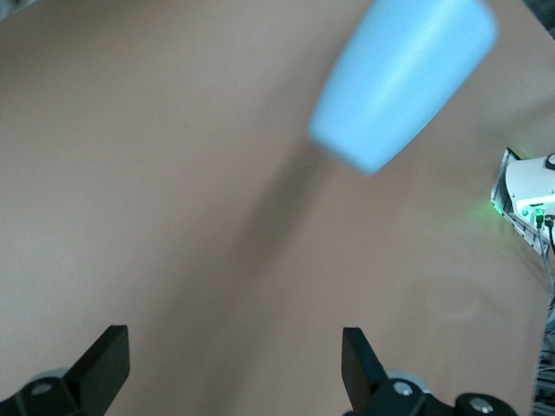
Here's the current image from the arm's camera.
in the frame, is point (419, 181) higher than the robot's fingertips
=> yes
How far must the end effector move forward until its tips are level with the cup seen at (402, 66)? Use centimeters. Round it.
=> 7 cm
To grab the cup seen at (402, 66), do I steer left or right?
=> right
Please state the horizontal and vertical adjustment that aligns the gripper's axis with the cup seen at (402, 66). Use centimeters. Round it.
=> 10 cm right; 14 cm up
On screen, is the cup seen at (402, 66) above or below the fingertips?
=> above
